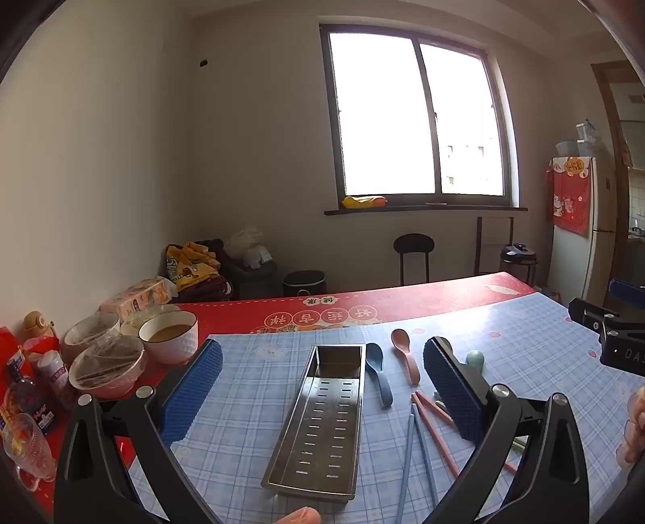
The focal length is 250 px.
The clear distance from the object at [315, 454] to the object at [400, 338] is 7 centimeters.
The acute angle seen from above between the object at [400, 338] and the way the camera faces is 7 degrees.
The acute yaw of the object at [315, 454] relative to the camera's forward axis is 10 degrees.
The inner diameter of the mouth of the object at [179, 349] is 14 centimeters.
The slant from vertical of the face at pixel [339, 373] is 89 degrees.
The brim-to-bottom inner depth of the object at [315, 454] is 4 centimeters.
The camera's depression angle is 15 degrees.
